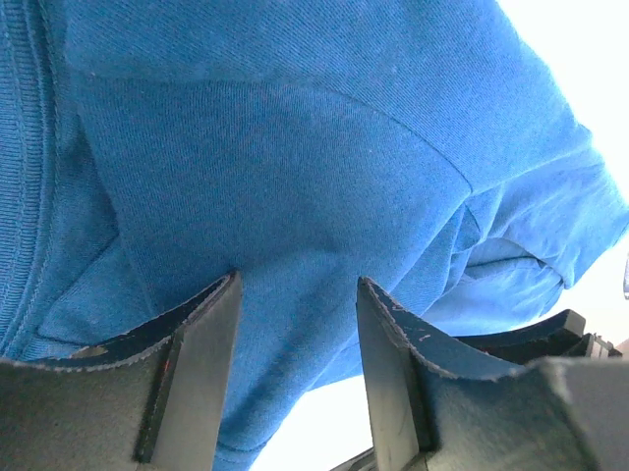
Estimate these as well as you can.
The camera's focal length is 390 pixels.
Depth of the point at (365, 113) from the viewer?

Roughly 13.1 centimeters from the viewpoint.

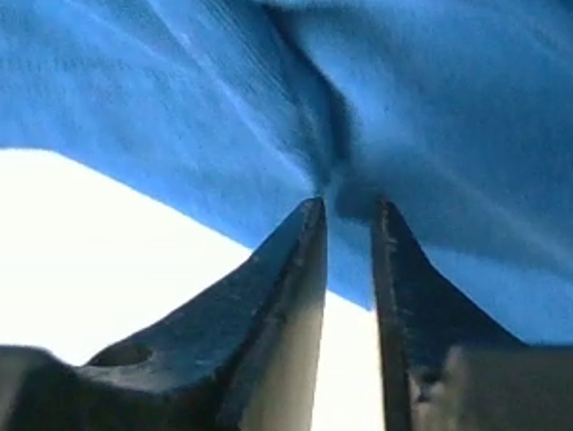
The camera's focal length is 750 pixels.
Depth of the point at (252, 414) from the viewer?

Roughly 7.4 centimeters from the viewpoint.

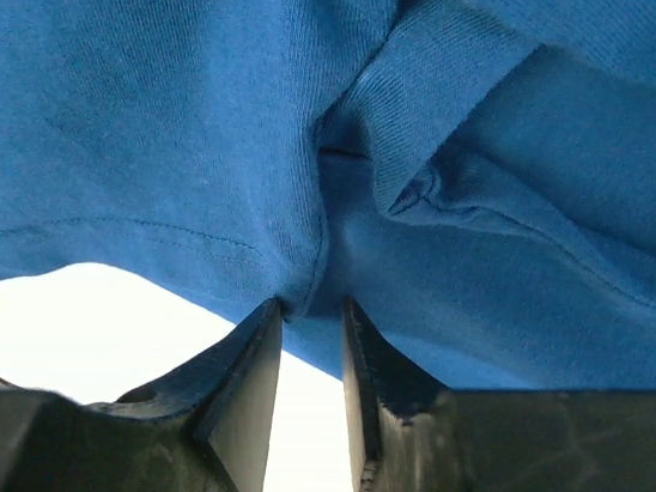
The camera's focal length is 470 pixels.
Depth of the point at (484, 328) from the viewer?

Roughly 12.5 centimeters from the viewpoint.

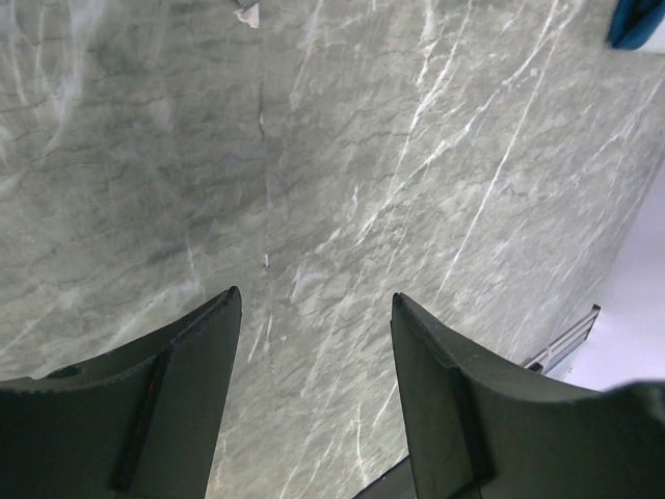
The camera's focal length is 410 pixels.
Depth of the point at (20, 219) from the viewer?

Roughly 12.8 centimeters from the viewpoint.

